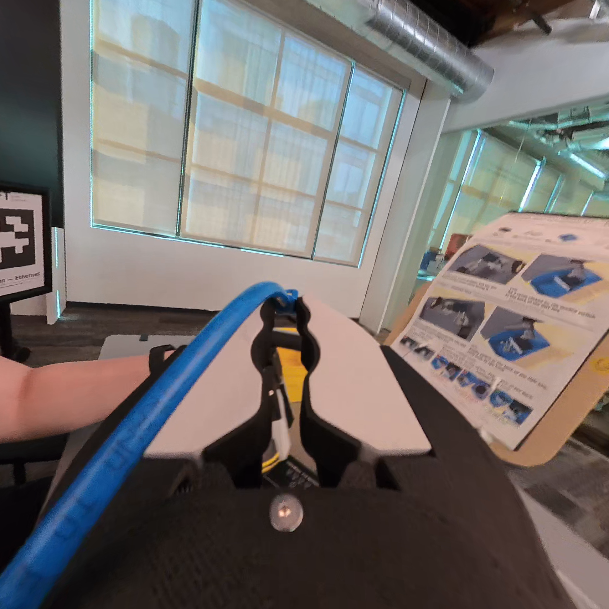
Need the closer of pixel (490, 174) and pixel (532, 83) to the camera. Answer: Pixel (532, 83)
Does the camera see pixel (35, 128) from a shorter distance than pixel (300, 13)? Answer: Yes
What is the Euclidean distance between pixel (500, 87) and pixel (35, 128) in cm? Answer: 362 centimeters
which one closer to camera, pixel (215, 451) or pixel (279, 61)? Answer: Pixel (215, 451)
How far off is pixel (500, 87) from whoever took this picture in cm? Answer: 285 centimeters
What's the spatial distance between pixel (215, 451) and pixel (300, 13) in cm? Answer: 367 centimeters
